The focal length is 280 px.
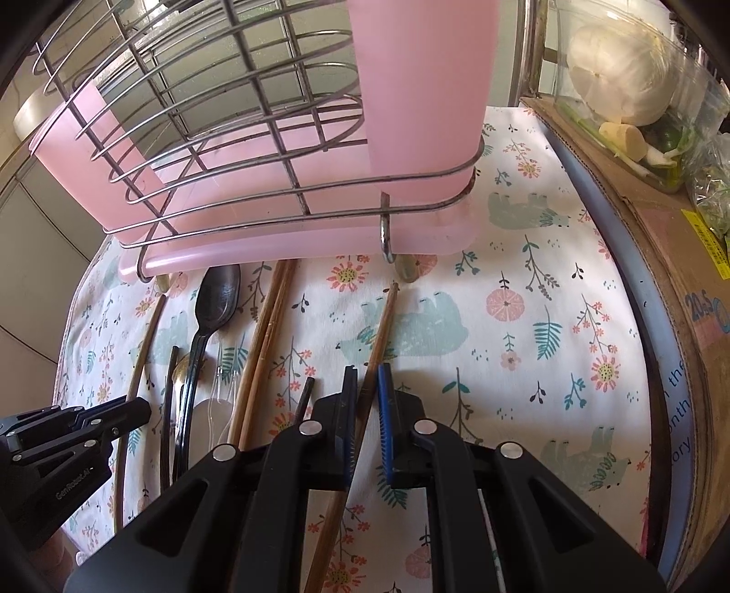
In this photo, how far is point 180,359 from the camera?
0.489ft

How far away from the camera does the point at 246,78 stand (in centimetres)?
6.6

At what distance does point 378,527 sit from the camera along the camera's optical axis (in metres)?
0.098

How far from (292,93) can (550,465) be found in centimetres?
88.1

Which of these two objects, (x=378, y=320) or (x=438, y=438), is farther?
(x=378, y=320)

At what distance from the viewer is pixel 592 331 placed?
121 mm

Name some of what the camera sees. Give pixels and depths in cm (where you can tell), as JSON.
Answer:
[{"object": "cardboard box", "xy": [684, 283]}, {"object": "slanted chopstick", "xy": [380, 329], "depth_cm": 14.3}]

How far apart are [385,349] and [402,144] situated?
9.5 cm

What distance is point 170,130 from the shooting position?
612 millimetres

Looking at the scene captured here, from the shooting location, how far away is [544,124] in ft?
0.702

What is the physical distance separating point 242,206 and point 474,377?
0.157m

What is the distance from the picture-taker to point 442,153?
3.98 inches

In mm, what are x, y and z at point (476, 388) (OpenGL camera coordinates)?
(52, -42, -123)

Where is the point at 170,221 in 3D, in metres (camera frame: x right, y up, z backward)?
(-0.136, 0.055, -0.154)

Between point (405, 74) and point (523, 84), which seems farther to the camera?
point (523, 84)

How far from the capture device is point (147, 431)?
129 millimetres

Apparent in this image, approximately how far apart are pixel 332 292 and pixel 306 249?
1.19 inches

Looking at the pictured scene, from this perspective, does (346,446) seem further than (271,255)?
No
